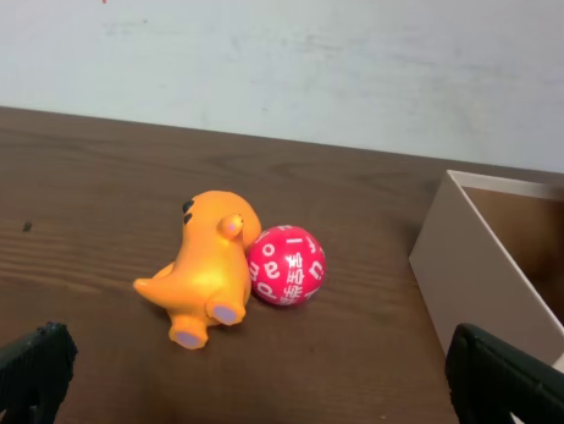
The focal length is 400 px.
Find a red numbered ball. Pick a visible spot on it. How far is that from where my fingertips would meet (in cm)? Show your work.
Where the fingertips would meet: pixel (250, 346), depth ≈ 9.5 cm
Red numbered ball: pixel (287, 258), depth ≈ 29.2 cm
Ahead = object depth − fingertip depth = 29.2 − 9.5 = 19.7 cm
Right of the fingertips ≈ 2.5 cm
Down from the fingertips ≈ 0.5 cm
Straight-line distance = √(ahead² + right² + down²) = √(19.7² + 2.5² + 0.5²) = 19.9 cm
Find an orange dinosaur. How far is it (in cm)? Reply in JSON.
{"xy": [199, 287], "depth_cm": 25.3}
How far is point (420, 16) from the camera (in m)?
0.516
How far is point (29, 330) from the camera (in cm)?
27.9
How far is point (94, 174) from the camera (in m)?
0.468
